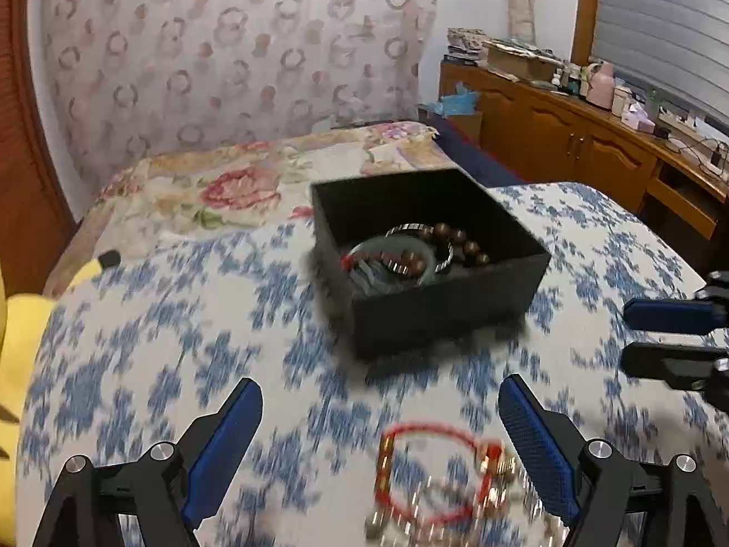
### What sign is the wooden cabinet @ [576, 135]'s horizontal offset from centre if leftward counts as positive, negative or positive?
negative

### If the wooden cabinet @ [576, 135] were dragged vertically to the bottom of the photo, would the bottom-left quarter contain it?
no

